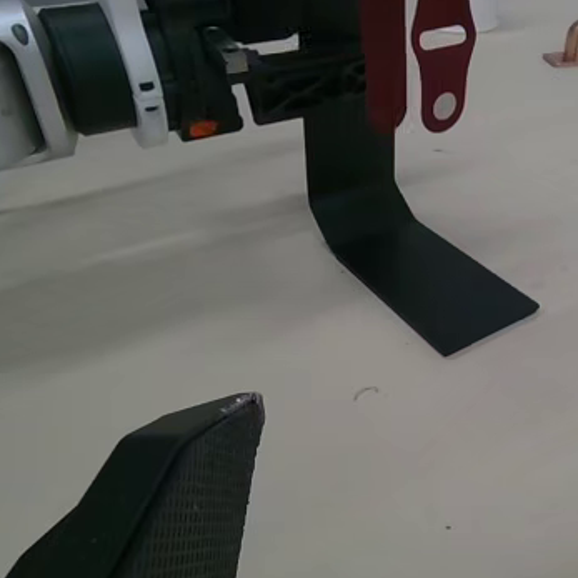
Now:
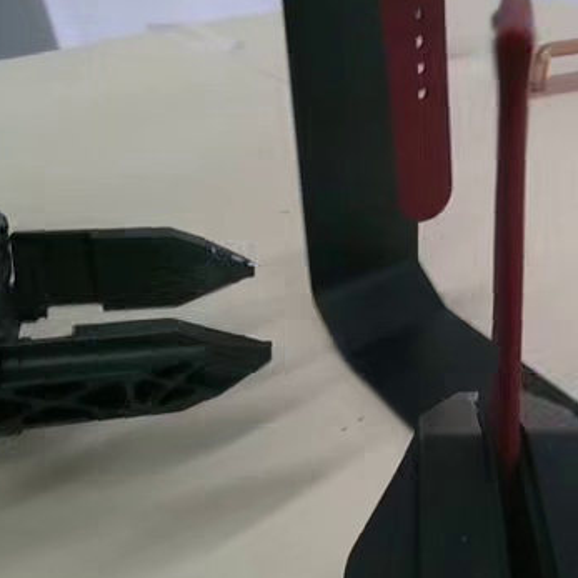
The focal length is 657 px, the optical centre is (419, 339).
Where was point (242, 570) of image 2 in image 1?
[235, 351]
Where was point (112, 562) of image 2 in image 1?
[153, 336]
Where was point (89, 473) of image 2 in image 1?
[146, 286]
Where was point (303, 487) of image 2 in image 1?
[288, 312]
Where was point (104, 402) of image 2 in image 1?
moved
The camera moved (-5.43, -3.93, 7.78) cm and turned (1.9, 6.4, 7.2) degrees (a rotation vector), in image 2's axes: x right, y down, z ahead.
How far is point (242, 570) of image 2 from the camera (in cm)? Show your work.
Same point in image 1: (235, 351)
Lens distortion: small
Without the rotation = (235, 351) rotated by (-1.9, -6.4, -7.2) degrees = (157, 402)
Parallax in y = 402 - 570 = -168 px
Pixels from centre = 402 - 339 = 63 px
Depth = (focal length × move down - pixels from centre × move ahead) / parallax = (657 × (-3.93) - 63 × 7.78) / (-168) = (-2582.01 - 490.14) / (-168) = -3072.15 / (-168) = 18.3 cm
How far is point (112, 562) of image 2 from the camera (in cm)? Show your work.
Same point in image 1: (153, 336)
Lens distortion: small
Without the rotation = (153, 336) rotated by (-1.9, -6.4, -7.2) degrees = (66, 398)
Parallax in y = 398 - 562 = -164 px
Pixels from centre = 398 - 339 = 59 px
Depth = (focal length × move down - pixels from centre × move ahead) / parallax = (657 × (-3.93) - 59 × 7.78) / (-164) = (-2582.01 - 459.02) / (-164) = -3041.03 / (-164) = 18.5 cm
